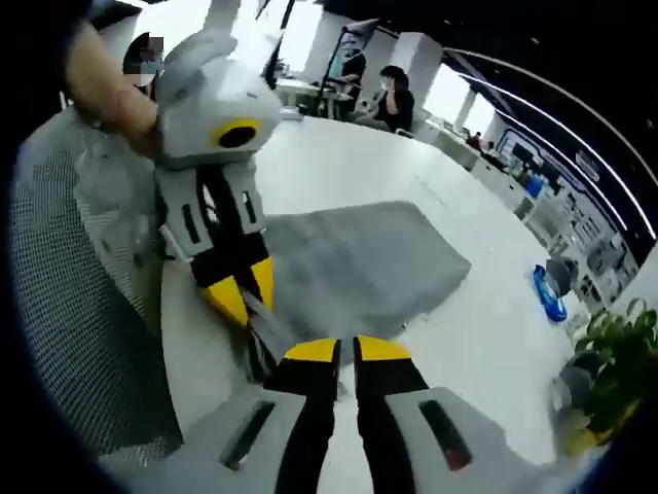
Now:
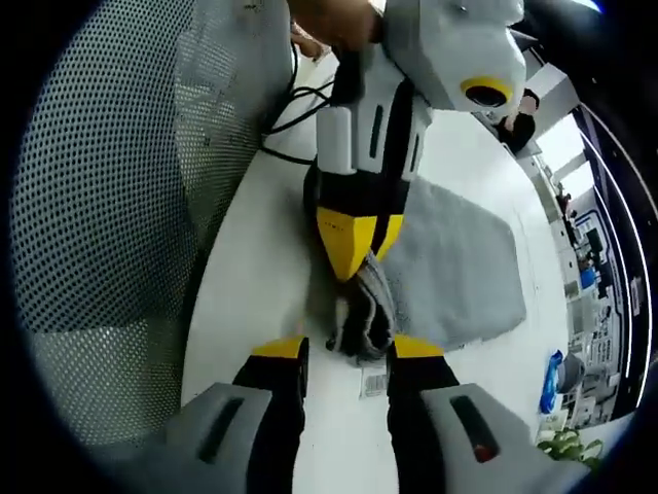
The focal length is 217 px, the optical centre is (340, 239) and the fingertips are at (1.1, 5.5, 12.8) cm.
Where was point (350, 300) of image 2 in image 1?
[249, 344]
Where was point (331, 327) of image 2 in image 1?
[245, 368]
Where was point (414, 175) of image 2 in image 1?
[269, 220]
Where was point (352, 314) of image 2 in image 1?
[252, 354]
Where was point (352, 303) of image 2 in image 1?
[250, 346]
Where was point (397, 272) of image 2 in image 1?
[293, 301]
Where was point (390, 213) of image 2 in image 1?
[250, 265]
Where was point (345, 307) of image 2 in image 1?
[248, 350]
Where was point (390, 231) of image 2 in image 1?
[260, 277]
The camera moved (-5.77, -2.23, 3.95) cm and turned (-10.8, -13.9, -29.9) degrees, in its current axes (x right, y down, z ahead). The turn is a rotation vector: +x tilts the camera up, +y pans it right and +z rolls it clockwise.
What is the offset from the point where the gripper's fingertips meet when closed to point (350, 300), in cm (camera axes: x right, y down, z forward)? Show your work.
Same point in image 1: (249, 344)
Lens distortion: too large to triangulate
Depth by eye ≈ 14.1 cm
Right of the camera = (x − centre x) × depth ÷ focal length = (350 − 340) × 14.1 ÷ 217 = 0.6 cm
Down from the camera = (y − centre y) × depth ÷ focal length = (300 − 239) × 14.1 ÷ 217 = 4.0 cm
Offset = (right, down, depth) − fingertips = (0.6, 4.0, 14.1) − (1.1, 5.5, 12.8) = (-0.5, -1.5, 1.3) cm
Would closing now pinch that exact spot? maybe
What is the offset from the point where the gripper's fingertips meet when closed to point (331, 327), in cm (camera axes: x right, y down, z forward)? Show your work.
Same point in image 1: (245, 368)
Lens distortion: too large to triangulate
Depth by eye ≈ 13.8 cm
Right of the camera ≈ -0.6 cm
Down from the camera ≈ 5.9 cm
Offset = (right, down, depth) − fingertips = (-0.6, 5.9, 13.8) − (1.1, 5.5, 12.8) = (-1.7, 0.4, 1.0) cm
Would closing now pinch that exact spot? maybe
